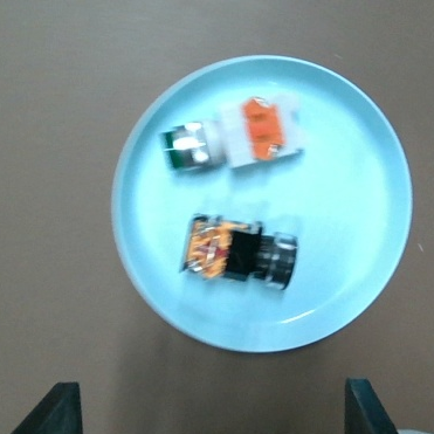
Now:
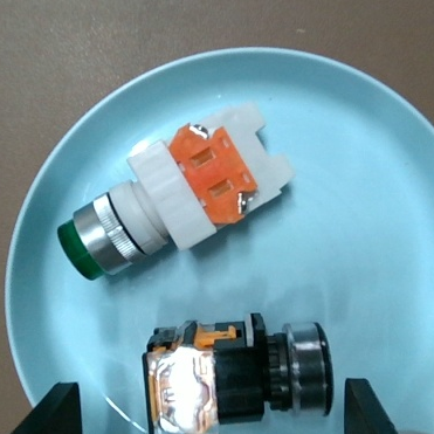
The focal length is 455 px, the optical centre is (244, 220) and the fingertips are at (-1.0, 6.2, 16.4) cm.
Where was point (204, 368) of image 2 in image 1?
[222, 240]
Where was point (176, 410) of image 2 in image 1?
[198, 258]
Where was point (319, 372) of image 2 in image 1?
[288, 263]
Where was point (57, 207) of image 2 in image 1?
[161, 121]
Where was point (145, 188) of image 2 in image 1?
[221, 126]
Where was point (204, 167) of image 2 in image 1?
[257, 123]
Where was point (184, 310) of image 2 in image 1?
[216, 207]
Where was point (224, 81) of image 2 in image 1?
[282, 75]
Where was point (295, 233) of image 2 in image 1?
[297, 180]
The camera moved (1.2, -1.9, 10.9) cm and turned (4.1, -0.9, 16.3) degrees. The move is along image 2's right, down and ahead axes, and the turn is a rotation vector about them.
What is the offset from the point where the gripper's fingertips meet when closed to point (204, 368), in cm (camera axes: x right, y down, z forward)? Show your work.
Match in image 1: (222, 240)
Lens distortion: small
With the camera's turn undone = (222, 240) rotated by (-4.1, 0.9, -16.3) degrees = (240, 277)
Disparity in y = 277 − 368 = -91 px
Pixels from centre = 277 − 220 = 57 px
Depth = (focal length × move down − pixels from centre × move ahead) ÷ disparity = (455 × (-1.9) − 57 × 10.9) ÷ (-91) = (-864.5 − 621.3) ÷ (-91) = -1485.8 ÷ (-91) = 16.3 cm
Right of the camera = (x − centre x) × depth ÷ focal length = (204 − 244) × 16.3 ÷ 455 = -1.4 cm
Down from the camera = (y − centre y) × depth ÷ focal length = (368 − 220) × 16.3 ÷ 455 = 5.3 cm
Offset = (right, down, depth) − fingertips = (-1.4, 5.3, 16.3) − (-1.0, 6.2, 16.4) = (-0.4, -0.9, -0.1) cm
Between the fingers? yes
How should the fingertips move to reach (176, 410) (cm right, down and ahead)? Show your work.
Match in image 1: (198, 258)
Lens distortion: small
With the camera's turn undone = (198, 258) rotated by (-4.1, 0.9, -16.3) degrees = (222, 301)
Disparity in y = 301 − 410 = -109 px
Pixels from centre = 301 − 220 = 81 px
Depth = (focal length × move down − pixels from centre × move ahead) ÷ disparity = (455 × (-1.9) − 81 × 10.9) ÷ (-109) = (-864.5 − 882.9) ÷ (-109) = -1747.4 ÷ (-109) = 16.0 cm
Right of the camera = (x − centre x) × depth ÷ focal length = (176 − 244) × 16.0 ÷ 455 = -2.4 cm
Down from the camera = (y − centre y) × depth ÷ focal length = (410 − 220) × 16.0 ÷ 455 = 6.7 cm
Offset = (right, down, depth) − fingertips = (-2.4, 6.7, 16.0) − (-1.0, 6.2, 16.4) = (-1.4, 0.5, -0.4) cm
Between the fingers? yes
